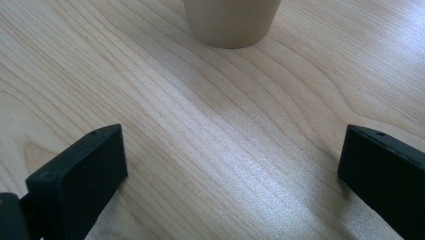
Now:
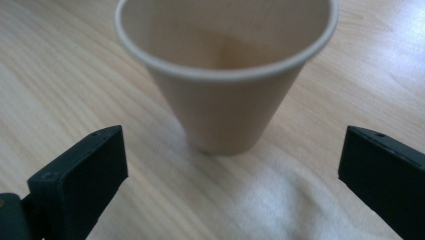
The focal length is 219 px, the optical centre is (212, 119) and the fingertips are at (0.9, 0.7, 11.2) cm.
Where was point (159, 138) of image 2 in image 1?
[161, 31]
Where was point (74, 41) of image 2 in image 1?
out of view
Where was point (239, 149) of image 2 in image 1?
[242, 44]
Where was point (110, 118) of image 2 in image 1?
[112, 12]
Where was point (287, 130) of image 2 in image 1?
[292, 32]
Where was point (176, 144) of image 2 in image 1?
[179, 36]
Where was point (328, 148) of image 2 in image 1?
[334, 49]
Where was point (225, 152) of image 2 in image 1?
[228, 46]
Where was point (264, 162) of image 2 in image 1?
[268, 56]
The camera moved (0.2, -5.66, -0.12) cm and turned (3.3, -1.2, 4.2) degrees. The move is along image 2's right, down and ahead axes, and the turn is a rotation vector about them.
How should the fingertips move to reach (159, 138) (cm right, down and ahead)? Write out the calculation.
In image 1: (161, 31)
Lens distortion: small
Corrected for the turn = (161, 31) rotated by (-3.3, 1.2, -4.2) degrees = (161, 49)
Disparity in y = 49 - 138 = -89 px
Pixels from centre = 49 - 119 = -70 px
Depth = (focal length × move down - pixels from centre × move ahead) / disparity = (219 × (-5.66) - (-70) × (-0.12)) / (-89) = (-1239.54 - 8.4) / (-89) = -1247.94 / (-89) = 14.0 cm
Right of the camera = (x - centre x) × depth / focal length = (159 - 212) × 14.0 / 219 = -3.4 cm
Down from the camera = (y - centre y) × depth / focal length = (138 - 119) × 14.0 / 219 = 1.2 cm
Offset = (right, down, depth) - fingertips = (-3.4, 1.2, 14.0) - (0.9, 0.7, 11.2) = (-4.3, 0.5, 2.8) cm
If I closed now, would that point be between the fingertips? no
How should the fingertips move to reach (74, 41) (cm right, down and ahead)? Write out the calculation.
In image 1: out of view, so can't triangulate
Estimated depth ≈ 19.2 cm
Right of the camera ≈ -12.2 cm
Down from the camera ≈ -7.0 cm
Offset = (right, down, depth) - fingertips = (-12.2, -7.0, 19.2) - (0.9, 0.7, 11.2) = (-13.1, -7.7, 8.0) cm
If I closed now, would that point be between the fingertips? no
